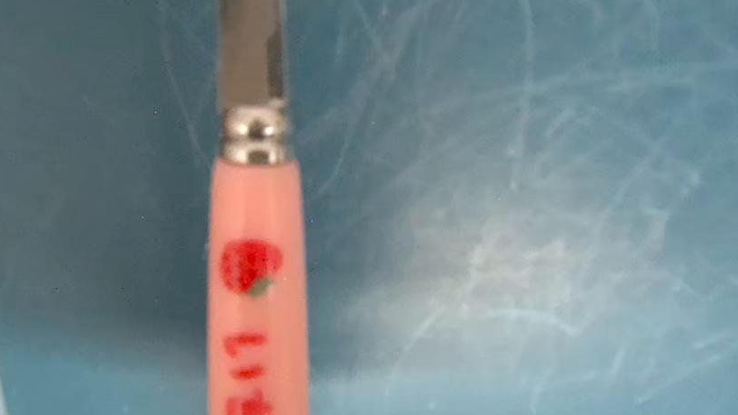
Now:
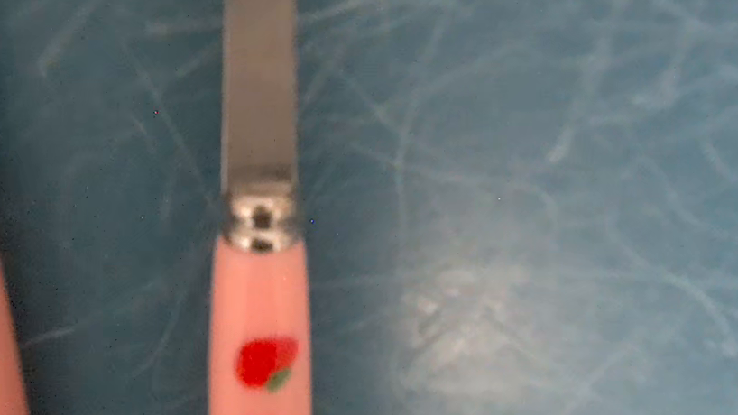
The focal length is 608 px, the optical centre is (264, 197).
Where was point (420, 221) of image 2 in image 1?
[543, 37]
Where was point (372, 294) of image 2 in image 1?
[506, 107]
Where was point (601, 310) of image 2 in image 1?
[703, 102]
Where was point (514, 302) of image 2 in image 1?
[627, 102]
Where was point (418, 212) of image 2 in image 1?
[541, 29]
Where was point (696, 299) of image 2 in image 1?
out of view
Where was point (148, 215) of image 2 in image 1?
[324, 55]
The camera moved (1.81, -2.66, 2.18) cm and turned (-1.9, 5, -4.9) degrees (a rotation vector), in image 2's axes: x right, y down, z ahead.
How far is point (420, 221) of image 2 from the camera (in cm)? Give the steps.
In image 1: (543, 37)
Lens distortion: small, but non-square pixels can throw off triangulation
Estimated depth ≈ 7.8 cm
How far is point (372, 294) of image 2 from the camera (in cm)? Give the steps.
In image 1: (506, 107)
Lens distortion: small
Corrected for the turn = (506, 107) rotated by (1.9, -5, 4.9) degrees = (455, 108)
Shift in y = 108 - 294 = -186 px
Pixels from centre = 108 - 197 = -89 px
Depth = (focal length * move down - pixels from centre * move ahead) / shift = (608 * (-2.66) - (-89) * 2.18) / (-186) = (-1617.28 - (-194.02)) / (-186) = -1423.26 / (-186) = 7.7 cm
